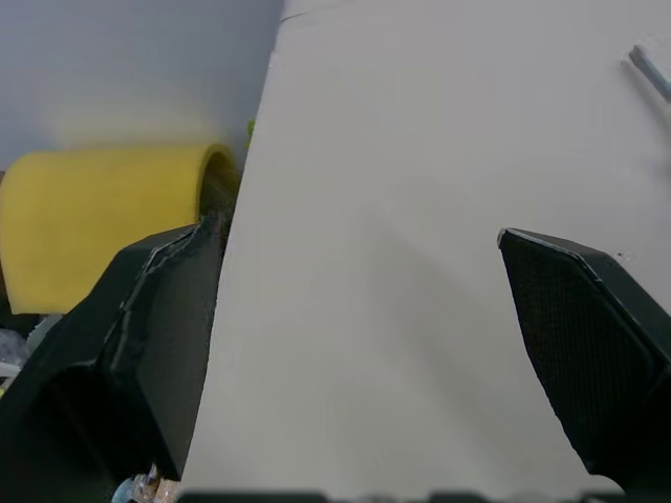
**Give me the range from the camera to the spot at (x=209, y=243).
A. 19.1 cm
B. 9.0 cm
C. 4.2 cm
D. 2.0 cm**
B

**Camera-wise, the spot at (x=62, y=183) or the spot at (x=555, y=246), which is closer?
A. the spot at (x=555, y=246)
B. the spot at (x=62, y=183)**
A

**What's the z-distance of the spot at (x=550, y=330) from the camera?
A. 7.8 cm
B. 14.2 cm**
A

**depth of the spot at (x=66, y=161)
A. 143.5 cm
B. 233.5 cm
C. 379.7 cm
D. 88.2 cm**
D

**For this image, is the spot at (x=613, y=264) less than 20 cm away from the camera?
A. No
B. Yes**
B

